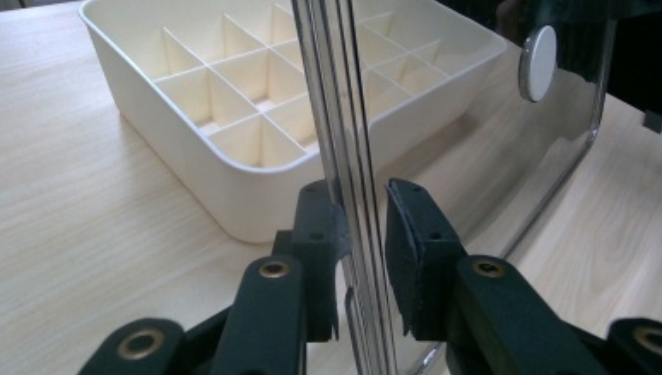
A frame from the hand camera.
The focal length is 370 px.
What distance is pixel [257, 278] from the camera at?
about 6.7 centimetres

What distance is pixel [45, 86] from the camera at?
about 28.9 centimetres

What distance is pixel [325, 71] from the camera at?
about 7.5 centimetres

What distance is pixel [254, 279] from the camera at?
about 6.7 centimetres

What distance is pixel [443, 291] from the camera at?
about 7.8 centimetres

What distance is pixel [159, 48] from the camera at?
about 29.7 centimetres

